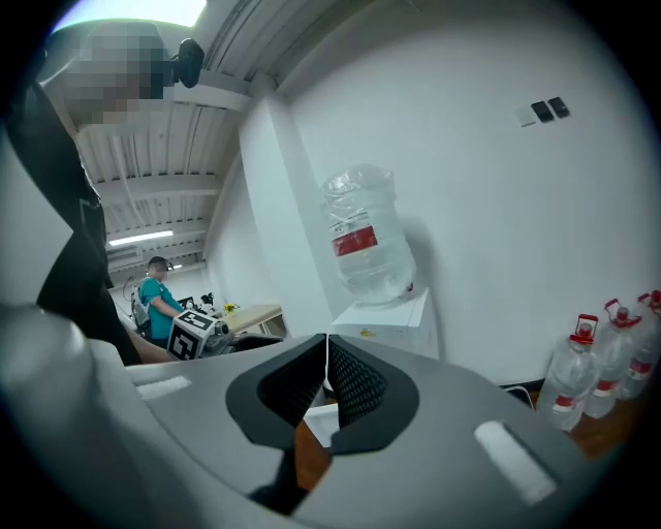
The distance between the camera and the spot at <400, 267> comes out to 45.8cm.
The distance between the camera and the spot at <396, 172> comes out to 70.9cm.
The distance between the camera and the spot at <234, 212> comes out to 223.1cm.
